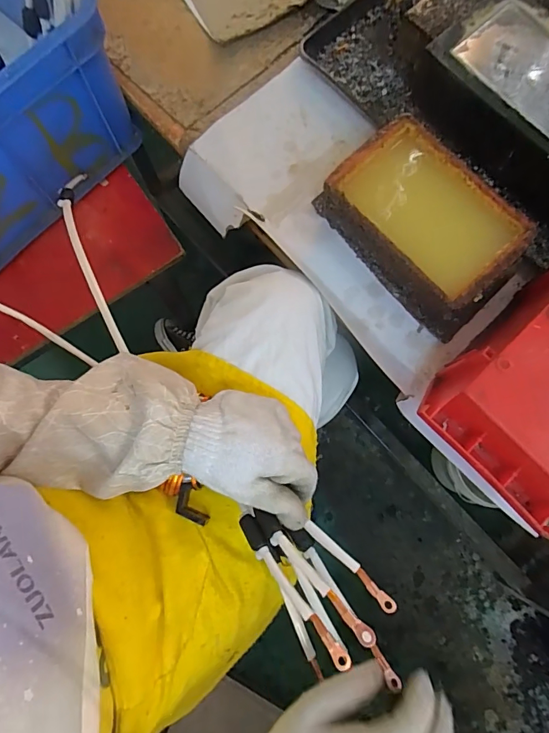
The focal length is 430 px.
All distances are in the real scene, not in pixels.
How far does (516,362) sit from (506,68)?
13.52 inches

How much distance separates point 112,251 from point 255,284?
0.253m

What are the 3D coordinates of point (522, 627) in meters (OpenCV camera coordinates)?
(0.662, 0.697, 1.137)

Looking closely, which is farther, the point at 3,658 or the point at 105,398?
the point at 105,398

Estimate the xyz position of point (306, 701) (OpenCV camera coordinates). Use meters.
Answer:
(0.024, 0.254, 0.325)

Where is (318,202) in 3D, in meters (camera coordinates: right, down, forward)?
(0.054, -0.199, 0.520)

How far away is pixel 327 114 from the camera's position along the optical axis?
550mm

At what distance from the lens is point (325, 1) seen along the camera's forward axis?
593 millimetres

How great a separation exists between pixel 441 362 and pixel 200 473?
304 millimetres

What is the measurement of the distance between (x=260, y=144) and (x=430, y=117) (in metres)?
0.221

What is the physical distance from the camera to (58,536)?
0.299m

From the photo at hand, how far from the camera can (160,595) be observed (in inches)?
14.66

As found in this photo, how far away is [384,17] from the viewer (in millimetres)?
577

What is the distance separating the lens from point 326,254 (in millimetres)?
509

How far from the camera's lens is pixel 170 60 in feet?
1.956

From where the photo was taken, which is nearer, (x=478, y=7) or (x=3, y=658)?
(x=3, y=658)

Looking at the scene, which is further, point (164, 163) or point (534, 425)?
point (164, 163)

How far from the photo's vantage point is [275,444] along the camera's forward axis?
346 mm

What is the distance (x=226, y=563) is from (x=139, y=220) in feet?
1.522

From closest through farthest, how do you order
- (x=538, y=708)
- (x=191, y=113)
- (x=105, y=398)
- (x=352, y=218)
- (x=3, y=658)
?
(x=3, y=658) → (x=105, y=398) → (x=352, y=218) → (x=191, y=113) → (x=538, y=708)

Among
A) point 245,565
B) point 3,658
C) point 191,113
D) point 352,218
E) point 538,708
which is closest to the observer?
point 3,658

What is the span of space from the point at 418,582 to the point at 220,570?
963 mm

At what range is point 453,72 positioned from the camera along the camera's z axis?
1.543 feet
